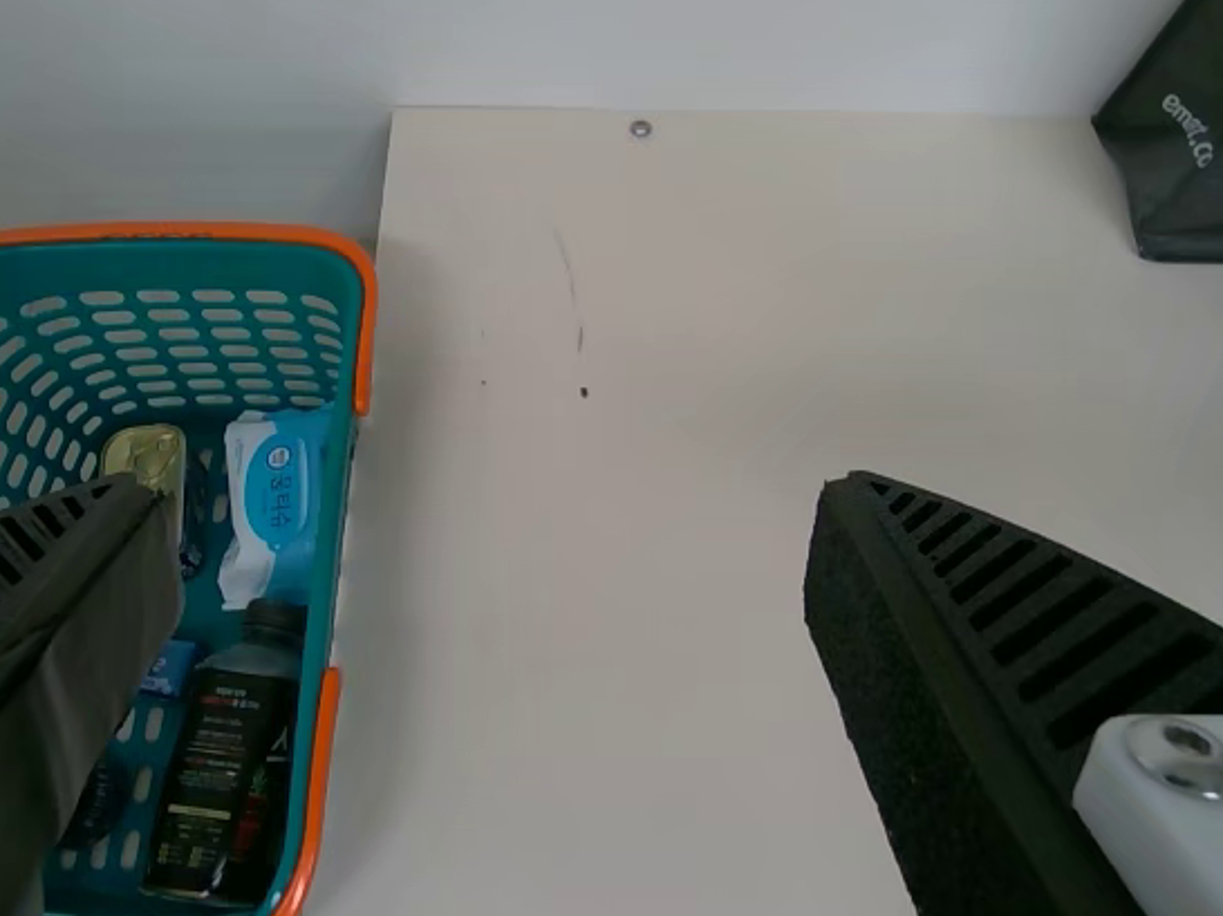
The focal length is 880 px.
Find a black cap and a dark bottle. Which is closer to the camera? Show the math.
Black cap: pixel (276, 614), depth ≈ 52.9 cm
Dark bottle: pixel (218, 836), depth ≈ 45.6 cm
Depths: 45.6 < 52.9
Answer: dark bottle
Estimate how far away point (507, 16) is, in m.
0.531
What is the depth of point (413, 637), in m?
0.437
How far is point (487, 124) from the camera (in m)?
0.585
